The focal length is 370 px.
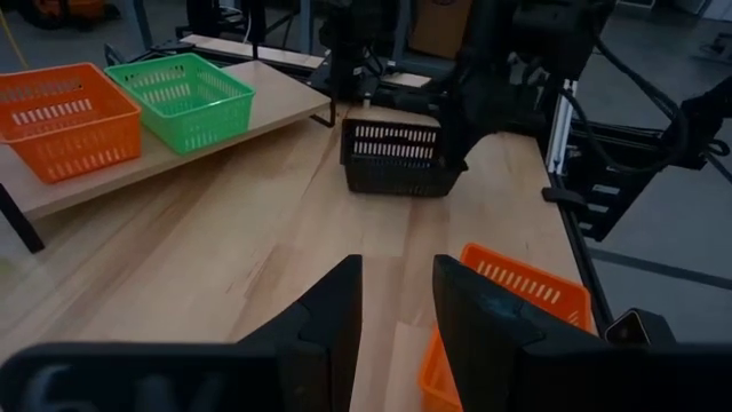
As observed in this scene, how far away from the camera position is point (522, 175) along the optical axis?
56.3 centimetres

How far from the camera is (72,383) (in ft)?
0.111

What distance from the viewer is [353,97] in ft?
2.208

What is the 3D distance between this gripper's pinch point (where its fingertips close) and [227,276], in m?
0.293

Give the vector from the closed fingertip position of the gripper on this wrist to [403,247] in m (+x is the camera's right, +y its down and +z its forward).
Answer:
(0.029, 0.023, 0.309)

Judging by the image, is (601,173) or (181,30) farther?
(181,30)

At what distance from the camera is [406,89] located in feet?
2.269

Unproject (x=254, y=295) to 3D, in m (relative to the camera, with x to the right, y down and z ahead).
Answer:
(-0.107, 0.080, 0.347)

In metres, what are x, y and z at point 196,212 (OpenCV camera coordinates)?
(-0.196, 0.003, 0.419)

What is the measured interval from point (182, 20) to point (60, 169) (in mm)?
3672

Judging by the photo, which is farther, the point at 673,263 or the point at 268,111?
the point at 673,263

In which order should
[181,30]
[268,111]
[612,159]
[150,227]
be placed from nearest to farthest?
[150,227], [268,111], [612,159], [181,30]

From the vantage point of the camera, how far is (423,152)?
521mm

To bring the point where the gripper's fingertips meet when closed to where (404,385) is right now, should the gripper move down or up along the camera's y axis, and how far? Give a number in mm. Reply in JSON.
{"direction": "down", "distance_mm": 124}

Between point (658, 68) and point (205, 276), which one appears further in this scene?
point (658, 68)

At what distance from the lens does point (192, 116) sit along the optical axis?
399 millimetres

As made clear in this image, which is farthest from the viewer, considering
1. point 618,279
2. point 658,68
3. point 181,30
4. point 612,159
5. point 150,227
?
point 658,68

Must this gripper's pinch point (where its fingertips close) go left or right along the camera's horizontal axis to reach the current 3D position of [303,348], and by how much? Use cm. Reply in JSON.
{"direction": "left", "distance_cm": 2.0}

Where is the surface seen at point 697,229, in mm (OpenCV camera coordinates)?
(1777, 105, 1981)

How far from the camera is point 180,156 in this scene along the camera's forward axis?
1.385ft

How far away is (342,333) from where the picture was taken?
0.071 meters

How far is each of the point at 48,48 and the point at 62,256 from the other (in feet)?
10.937

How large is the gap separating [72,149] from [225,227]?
0.158 meters

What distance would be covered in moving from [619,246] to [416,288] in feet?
6.061

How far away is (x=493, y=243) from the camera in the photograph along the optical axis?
44.4 cm

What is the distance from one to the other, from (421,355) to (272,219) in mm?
221

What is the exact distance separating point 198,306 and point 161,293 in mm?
37
